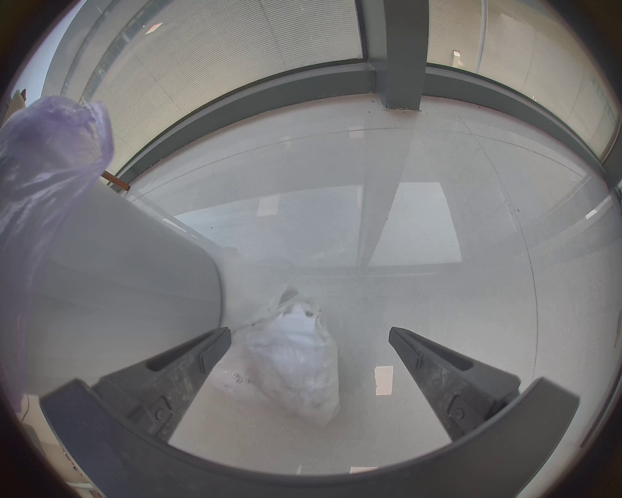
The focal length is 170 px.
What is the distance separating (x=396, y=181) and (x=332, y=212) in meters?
0.086

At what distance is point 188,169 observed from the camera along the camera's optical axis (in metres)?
0.305

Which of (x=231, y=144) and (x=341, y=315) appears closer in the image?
(x=341, y=315)

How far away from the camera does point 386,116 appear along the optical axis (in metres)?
0.216

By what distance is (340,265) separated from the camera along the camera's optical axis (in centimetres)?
16.1

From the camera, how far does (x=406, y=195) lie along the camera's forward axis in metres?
0.167

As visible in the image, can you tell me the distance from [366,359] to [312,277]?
0.301 feet

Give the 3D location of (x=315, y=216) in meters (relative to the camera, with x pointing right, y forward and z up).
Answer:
(0.007, 0.185, 0.037)

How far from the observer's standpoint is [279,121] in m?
0.273

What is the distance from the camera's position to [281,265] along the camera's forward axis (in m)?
0.176

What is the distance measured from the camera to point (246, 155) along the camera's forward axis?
0.842 ft

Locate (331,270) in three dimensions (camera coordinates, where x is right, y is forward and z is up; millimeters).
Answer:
(22, 162, -19)

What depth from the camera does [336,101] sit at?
257mm

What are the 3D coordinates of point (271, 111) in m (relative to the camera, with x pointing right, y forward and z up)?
(-0.082, 0.296, 0.299)

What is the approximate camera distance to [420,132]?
0.627ft

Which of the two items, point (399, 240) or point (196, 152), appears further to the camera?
point (196, 152)

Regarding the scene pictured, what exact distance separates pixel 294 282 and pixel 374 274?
0.078 meters

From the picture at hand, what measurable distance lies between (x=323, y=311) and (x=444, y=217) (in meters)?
0.160

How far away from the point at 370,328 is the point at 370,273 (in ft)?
0.164

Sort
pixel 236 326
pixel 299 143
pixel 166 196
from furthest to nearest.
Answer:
pixel 166 196 → pixel 299 143 → pixel 236 326

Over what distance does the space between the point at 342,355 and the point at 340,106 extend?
0.376 meters

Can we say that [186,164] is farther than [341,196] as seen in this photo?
Yes

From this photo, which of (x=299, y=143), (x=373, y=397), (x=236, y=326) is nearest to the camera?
(x=373, y=397)
